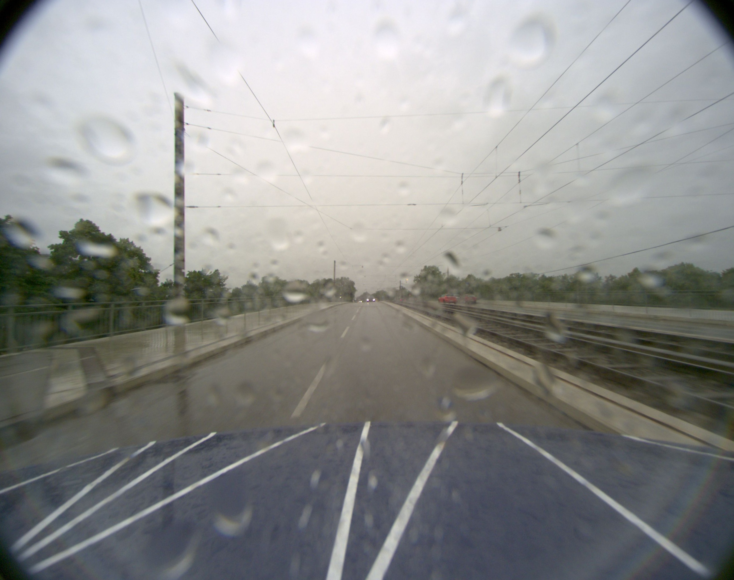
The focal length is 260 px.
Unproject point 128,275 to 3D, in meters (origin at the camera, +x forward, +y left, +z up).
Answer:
(32.61, 30.38, 2.17)

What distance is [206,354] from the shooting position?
685 cm

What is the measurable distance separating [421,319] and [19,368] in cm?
1329

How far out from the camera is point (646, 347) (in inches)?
251

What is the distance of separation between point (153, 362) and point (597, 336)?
518 inches

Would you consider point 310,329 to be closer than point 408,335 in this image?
No

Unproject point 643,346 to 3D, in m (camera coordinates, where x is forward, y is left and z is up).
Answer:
(6.42, -6.84, -1.34)

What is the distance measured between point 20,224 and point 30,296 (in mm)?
6449

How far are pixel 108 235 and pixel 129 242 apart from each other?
73.3 feet

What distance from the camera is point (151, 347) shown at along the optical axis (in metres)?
7.79

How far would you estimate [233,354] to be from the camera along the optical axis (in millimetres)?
7702

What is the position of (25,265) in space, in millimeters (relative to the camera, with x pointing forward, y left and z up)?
(21613, 28778, 2267)

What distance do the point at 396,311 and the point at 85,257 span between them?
118 feet

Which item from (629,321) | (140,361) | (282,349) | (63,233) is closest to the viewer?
(140,361)

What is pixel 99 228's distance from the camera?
1284 inches

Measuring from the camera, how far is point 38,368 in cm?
563

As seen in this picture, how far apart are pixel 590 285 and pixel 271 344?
98210mm

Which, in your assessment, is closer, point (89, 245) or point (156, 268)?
point (89, 245)

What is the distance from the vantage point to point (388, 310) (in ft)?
76.5

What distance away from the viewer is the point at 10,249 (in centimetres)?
2076

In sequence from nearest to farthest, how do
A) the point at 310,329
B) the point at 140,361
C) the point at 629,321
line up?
the point at 140,361 → the point at 310,329 → the point at 629,321

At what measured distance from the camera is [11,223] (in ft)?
72.9

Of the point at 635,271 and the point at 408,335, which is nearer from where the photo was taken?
the point at 408,335
